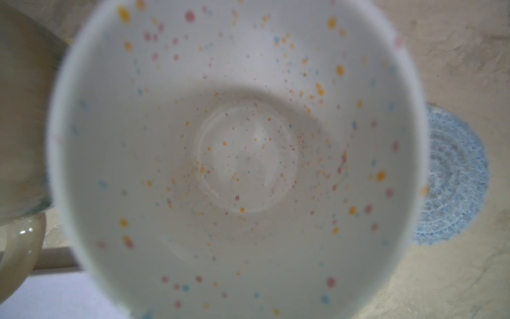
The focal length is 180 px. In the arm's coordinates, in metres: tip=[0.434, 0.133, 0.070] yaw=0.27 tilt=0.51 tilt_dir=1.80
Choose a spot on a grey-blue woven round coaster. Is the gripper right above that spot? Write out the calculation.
Grey-blue woven round coaster: at (459, 165)
Where the gripper would land: (248, 226)
Gap right in the picture ≈ 0.171 m
Gap up in the picture ≈ 0.045 m
Picture right, in the arm's axes = (cos(yaw), sin(yaw)) = (cos(0.27), sin(0.27)) = (0.964, 0.267)
Picture up, in the arm's axes = (-sin(yaw), cos(yaw)) = (-0.267, 0.964)
Move = gap right × picture right + gap up × picture up = 0.171 × (0.964, 0.267) + 0.045 × (-0.267, 0.964) = (0.153, 0.089) m
Goal = tip + move = (0.434, 0.133) + (0.153, 0.089) = (0.587, 0.222) m
Length of the move = √(0.153² + 0.089²) = 0.177 m
Lined up (within 0.02 m)? 0.177 ≥ 0.02, so no
